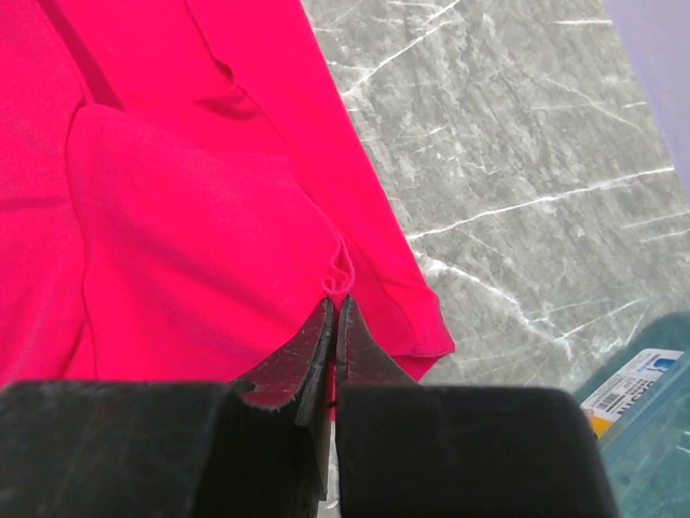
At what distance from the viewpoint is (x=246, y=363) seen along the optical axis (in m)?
0.234

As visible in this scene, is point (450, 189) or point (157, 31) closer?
point (157, 31)

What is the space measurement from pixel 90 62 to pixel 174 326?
17.1cm

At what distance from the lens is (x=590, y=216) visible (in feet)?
1.220

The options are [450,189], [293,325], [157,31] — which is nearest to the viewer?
[293,325]

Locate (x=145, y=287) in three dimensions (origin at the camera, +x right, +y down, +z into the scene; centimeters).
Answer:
(-11.5, 1.7, 23.3)

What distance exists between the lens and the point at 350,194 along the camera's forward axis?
0.298m

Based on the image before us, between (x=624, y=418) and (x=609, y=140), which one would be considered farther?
(x=609, y=140)

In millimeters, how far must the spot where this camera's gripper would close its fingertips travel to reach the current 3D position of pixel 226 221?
104

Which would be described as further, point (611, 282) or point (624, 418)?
point (611, 282)

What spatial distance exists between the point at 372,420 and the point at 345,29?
33.2cm

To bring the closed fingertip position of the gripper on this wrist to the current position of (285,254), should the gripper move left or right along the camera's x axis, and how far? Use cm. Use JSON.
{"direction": "left", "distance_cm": 3.1}

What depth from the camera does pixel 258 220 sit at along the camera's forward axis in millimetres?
229

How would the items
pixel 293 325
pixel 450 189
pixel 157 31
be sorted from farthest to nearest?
1. pixel 450 189
2. pixel 157 31
3. pixel 293 325

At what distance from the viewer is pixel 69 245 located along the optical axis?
23.8 cm

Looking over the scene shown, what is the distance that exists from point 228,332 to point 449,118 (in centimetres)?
23.3

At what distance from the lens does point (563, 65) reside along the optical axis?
1.209ft

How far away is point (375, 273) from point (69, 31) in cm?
24.3

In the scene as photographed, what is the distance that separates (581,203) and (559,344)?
0.410 feet

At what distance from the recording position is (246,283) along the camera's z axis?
222mm

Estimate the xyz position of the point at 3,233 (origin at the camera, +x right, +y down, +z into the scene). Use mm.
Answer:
(-194, -13, 233)

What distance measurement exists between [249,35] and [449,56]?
156 millimetres

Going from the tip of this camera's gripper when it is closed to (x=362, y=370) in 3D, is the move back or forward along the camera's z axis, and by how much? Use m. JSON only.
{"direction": "back", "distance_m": 0.066}

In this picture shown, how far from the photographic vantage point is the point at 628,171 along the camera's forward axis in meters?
0.387

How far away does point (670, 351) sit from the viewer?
32.7cm

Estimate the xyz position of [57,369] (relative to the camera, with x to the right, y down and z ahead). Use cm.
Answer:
(-16.4, 6.3, 23.2)

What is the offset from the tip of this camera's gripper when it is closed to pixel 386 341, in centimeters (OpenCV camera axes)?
(2.8, 3.9, 13.7)
